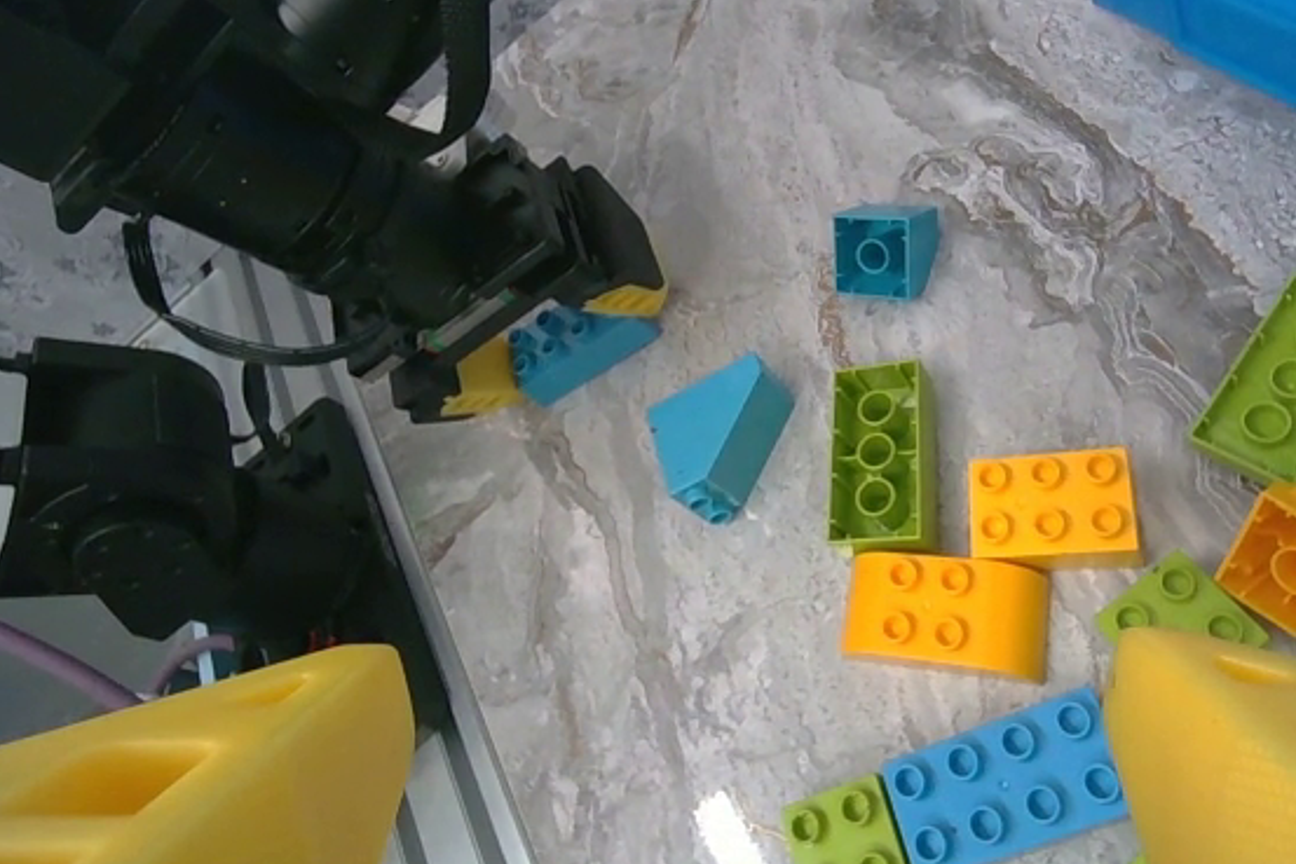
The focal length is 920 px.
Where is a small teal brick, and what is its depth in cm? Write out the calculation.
Position in the image: (884, 249)
Opposite edges: (833, 254), (936, 254)
Span in pixels = 936 - 833 = 103 px
Real span ≈ 4.0 cm
Distance from the camera = focal length · real span / span in pixels = 920 · 4.0 / 103 = 35.7 cm
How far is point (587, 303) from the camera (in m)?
0.34
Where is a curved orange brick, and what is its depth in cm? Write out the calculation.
Position in the image: (945, 614)
Opposite edges: (849, 598), (1046, 626)
Span in pixels = √((1046 - 849)² + (626 - 598)²) = 199 px
Real span ≈ 6.0 cm
Distance from the camera = focal length · real span / span in pixels = 920 · 6.0 / 199 = 27.7 cm
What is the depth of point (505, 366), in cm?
40.2
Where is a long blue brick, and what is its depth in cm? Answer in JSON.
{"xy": [1027, 783], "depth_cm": 24.1}
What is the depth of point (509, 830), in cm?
32.2
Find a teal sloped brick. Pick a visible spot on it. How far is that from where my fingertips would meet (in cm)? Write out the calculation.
Where the fingertips would meet: at (756, 679), depth ≈ 9.3 cm
Teal sloped brick: at (722, 434), depth ≈ 32.3 cm
Forward = object depth - fingertip depth = 32.3 - 9.3 = 23.0 cm
Right of the fingertips ≈ -0.9 cm
Down from the fingertips ≈ 0.0 cm
Total distance = √(forward² + right² + down²) = √(23.0² + (-0.9)² + 0.0²) = 23.0 cm
